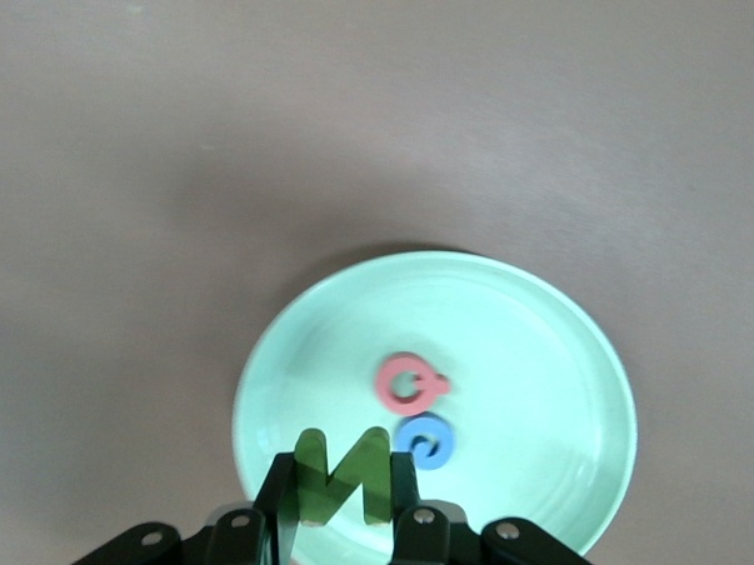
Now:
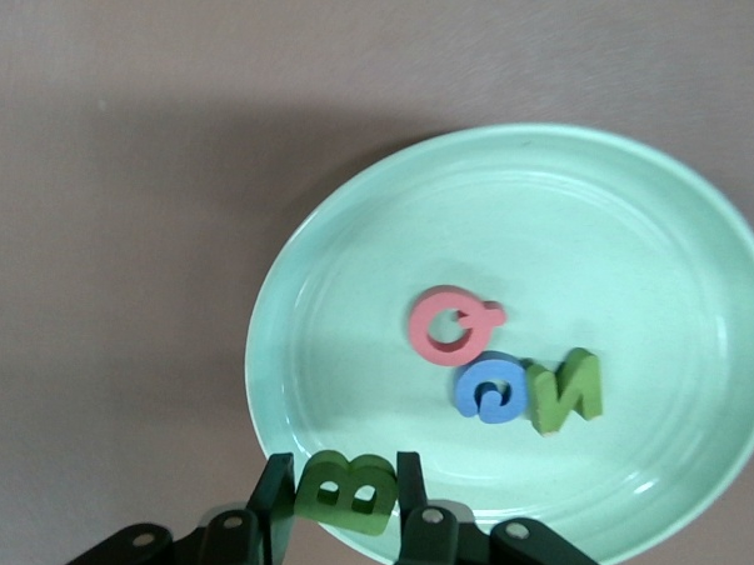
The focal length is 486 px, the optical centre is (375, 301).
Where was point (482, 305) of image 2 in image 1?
[434, 376]
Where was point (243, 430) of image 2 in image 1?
[217, 421]
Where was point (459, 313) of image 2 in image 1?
[417, 376]
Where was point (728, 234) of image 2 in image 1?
[613, 375]
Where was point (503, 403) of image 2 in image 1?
[430, 454]
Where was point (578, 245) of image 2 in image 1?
[514, 353]
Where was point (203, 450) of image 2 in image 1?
[177, 428]
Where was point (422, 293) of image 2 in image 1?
[393, 353]
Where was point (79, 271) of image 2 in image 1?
[134, 257]
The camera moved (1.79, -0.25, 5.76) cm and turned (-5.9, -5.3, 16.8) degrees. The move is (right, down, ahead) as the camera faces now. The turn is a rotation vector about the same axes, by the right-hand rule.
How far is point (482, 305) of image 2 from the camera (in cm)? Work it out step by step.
Match in image 1: (434, 376)
Lens distortion: small
With the camera's turn undone = (434, 376) rotated by (5.9, 5.3, -16.8) degrees = (491, 300)
Parallax in x = 491 − 482 = 9 px, too small to triangulate
Depth ≈ 18.9 cm
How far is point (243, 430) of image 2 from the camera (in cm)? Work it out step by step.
Match in image 1: (217, 421)
Lens distortion: small
With the camera's turn undone = (217, 421) rotated by (5.9, 5.3, -16.8) degrees = (300, 400)
Parallax in x = 300 − 243 = 57 px
Pixels from centre = 300 − 375 = -75 px
Depth = (focal length × move right − pixels from centre × move ahead) ÷ parallax = (486 × 1.79 − (-75) × 5.76) ÷ 57 = (869.94 − (-432)) ÷ 57 = 1301.94 ÷ 57 = 22.8 cm
